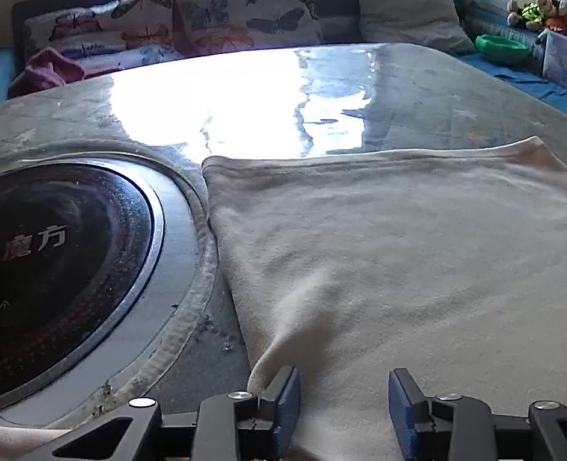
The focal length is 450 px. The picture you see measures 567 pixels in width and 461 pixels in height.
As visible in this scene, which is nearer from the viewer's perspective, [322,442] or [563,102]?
[322,442]

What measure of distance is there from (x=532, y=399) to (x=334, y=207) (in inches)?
6.18

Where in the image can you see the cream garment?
[431,256]

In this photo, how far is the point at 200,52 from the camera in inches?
66.67

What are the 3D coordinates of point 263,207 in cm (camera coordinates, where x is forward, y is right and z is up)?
(26.3, -1.2, 1.3)

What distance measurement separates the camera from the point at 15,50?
1456mm

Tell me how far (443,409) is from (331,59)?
21.09 inches

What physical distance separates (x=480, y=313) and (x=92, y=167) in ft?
0.961

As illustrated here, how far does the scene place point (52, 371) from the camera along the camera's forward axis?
17.8 cm

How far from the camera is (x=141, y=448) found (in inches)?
3.20

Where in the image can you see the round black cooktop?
[10,286]

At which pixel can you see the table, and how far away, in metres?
[401,98], 0.451 metres

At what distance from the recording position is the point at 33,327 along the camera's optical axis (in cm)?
20.0

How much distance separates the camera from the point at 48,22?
1.425m

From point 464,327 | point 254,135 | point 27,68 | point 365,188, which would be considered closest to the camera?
point 464,327

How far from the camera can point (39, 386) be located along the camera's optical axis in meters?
0.171

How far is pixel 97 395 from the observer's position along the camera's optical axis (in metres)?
0.168

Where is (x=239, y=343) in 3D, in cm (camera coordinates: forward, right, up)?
(19.2, -2.0, -4.9)

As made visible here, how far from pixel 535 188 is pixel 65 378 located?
0.326 metres

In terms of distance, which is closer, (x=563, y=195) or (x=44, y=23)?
(x=563, y=195)
